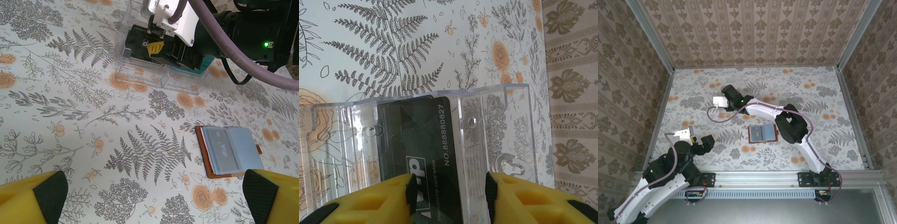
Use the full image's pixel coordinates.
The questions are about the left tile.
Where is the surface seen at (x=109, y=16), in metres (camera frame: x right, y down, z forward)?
(-0.097, -0.222, 0.420)

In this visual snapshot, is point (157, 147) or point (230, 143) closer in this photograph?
point (157, 147)

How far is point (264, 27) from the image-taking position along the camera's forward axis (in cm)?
19.3

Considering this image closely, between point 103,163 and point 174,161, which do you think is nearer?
point 103,163

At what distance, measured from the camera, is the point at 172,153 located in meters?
0.319

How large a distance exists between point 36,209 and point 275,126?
1.975ft

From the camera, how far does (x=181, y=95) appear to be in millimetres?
401

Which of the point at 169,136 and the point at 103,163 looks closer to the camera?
the point at 103,163

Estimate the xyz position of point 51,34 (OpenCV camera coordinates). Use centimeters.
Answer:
(-17.8, -14.0, 32.5)

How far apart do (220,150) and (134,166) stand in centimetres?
18.1

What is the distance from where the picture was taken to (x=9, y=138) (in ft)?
0.732

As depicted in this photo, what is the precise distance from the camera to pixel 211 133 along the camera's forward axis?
36.8cm

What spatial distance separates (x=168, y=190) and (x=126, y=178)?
0.234 ft

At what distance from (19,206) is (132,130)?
24.2 cm

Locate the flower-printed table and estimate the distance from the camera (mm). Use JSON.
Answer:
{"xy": [70, 116], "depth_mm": 270}

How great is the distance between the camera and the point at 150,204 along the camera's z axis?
261 millimetres

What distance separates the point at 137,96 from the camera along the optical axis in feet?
1.133

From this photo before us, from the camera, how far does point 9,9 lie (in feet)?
1.020
